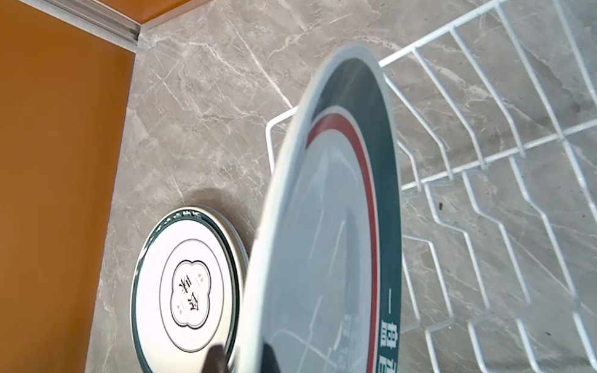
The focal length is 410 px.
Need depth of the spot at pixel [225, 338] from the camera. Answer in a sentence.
The camera is separated from the spot at pixel [225, 338] by 45.3 cm.
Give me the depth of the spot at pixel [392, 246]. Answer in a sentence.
From the lens, the spot at pixel [392, 246] is about 20.2 cm away.
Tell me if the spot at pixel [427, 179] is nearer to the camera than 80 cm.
Yes.
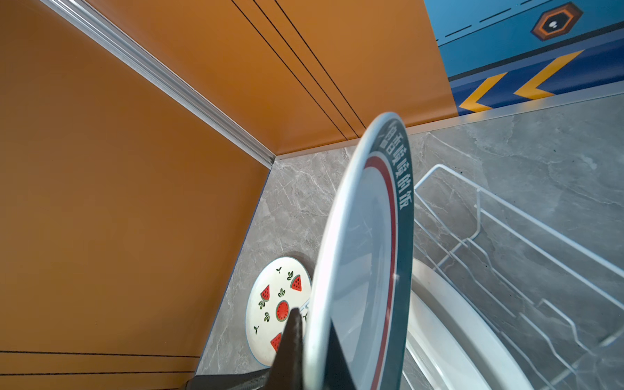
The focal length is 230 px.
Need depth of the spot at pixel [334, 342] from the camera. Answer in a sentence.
The camera is separated from the spot at pixel [334, 342] by 7.5 cm.
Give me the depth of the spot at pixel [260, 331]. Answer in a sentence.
From the lens, the spot at pixel [260, 331] is about 54.2 cm away.
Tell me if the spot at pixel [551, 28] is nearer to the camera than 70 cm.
Yes.
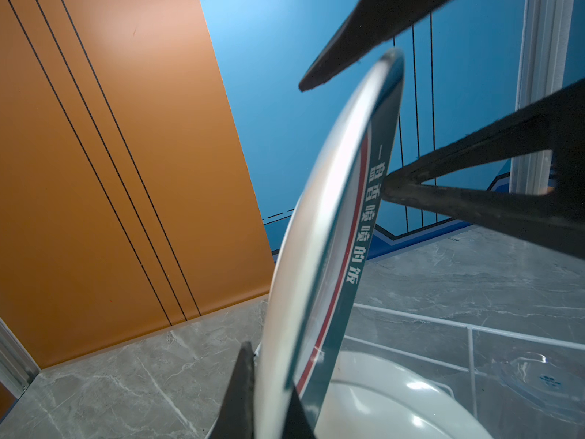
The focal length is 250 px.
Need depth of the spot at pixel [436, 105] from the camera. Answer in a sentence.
The camera is separated from the spot at pixel [436, 105] by 53.6 cm.
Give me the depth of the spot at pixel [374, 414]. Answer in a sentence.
From the lens, the spot at pixel [374, 414] is about 18.4 cm away.
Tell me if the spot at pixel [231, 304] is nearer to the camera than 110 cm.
Yes.
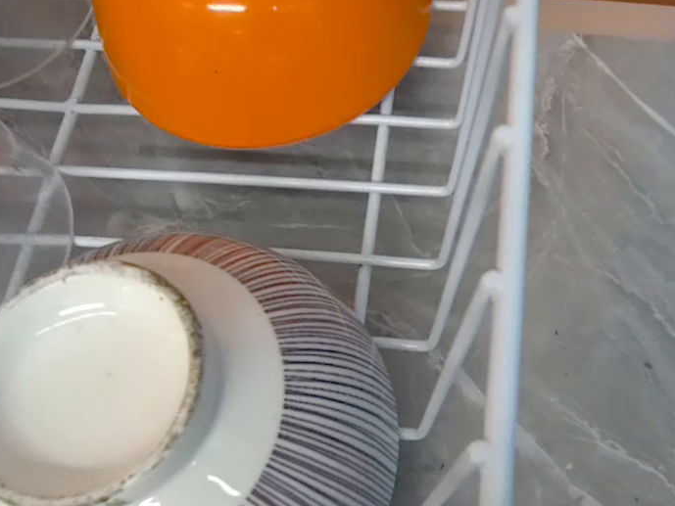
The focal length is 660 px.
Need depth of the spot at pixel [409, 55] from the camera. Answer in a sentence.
The camera is separated from the spot at pixel [409, 55] by 23.8 cm.
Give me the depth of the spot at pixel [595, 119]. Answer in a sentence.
From the lens, the spot at pixel [595, 119] is about 24.6 cm away.
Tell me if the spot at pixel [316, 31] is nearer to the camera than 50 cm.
Yes.
